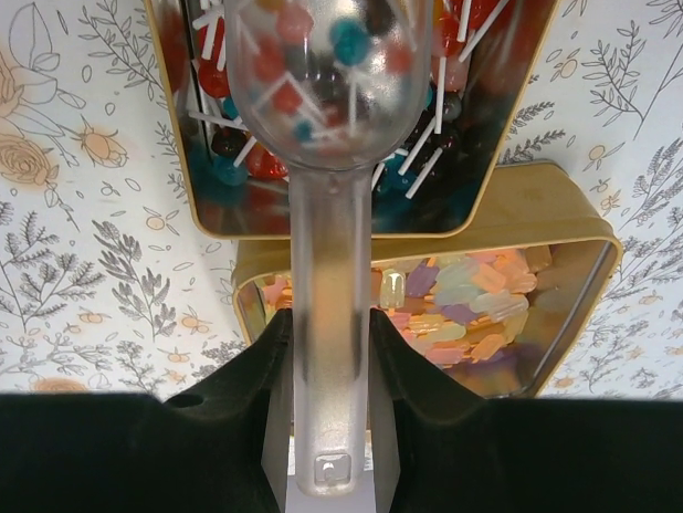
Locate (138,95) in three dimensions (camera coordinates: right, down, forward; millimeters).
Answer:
(-85, -68, 181)

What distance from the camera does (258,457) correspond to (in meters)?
0.067

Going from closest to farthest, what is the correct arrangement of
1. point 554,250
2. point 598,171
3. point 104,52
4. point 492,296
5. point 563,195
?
point 104,52
point 563,195
point 598,171
point 554,250
point 492,296

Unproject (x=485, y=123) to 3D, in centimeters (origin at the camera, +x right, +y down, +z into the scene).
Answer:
(5.7, -5.3, 17.3)

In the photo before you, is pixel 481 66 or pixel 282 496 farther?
pixel 481 66

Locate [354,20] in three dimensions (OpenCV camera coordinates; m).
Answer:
(0.003, -0.050, 0.092)

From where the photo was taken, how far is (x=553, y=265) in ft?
0.874

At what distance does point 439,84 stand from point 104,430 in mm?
171

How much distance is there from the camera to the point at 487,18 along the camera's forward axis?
160 mm

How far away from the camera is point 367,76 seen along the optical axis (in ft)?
0.321

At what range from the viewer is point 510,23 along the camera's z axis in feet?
0.513

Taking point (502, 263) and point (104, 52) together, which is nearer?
point (104, 52)

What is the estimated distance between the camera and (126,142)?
7.71 inches

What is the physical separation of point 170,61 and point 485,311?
24.4 centimetres

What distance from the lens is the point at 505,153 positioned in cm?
22.1

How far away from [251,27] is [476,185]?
11.3 centimetres

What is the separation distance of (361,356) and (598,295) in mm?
159

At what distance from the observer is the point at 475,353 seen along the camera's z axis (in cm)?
33.0

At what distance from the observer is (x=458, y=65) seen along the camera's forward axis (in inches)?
6.75

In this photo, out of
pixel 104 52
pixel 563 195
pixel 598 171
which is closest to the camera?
pixel 104 52

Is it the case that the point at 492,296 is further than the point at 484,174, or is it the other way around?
the point at 492,296

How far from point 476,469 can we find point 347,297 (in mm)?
85

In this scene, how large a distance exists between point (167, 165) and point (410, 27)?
0.481ft
